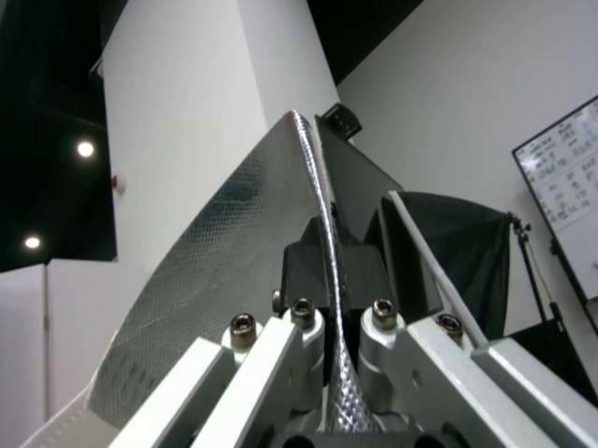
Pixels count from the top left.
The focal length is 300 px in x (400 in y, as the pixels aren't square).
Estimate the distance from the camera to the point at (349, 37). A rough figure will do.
10ft
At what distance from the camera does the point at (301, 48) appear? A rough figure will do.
6ft
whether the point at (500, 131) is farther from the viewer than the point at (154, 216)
yes
